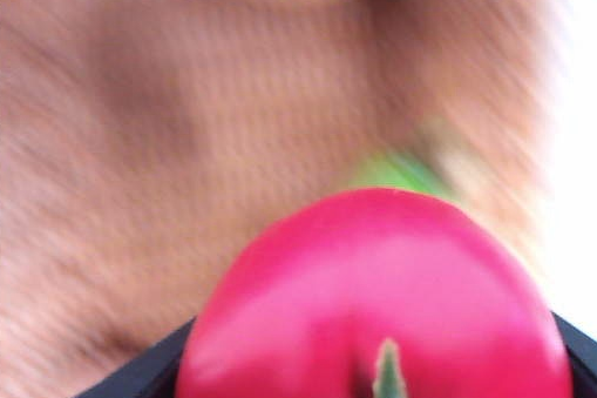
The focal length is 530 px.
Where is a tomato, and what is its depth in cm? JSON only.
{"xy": [373, 332], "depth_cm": 7.6}
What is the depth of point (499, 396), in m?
0.074
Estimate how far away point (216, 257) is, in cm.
20.8
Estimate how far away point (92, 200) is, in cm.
19.6
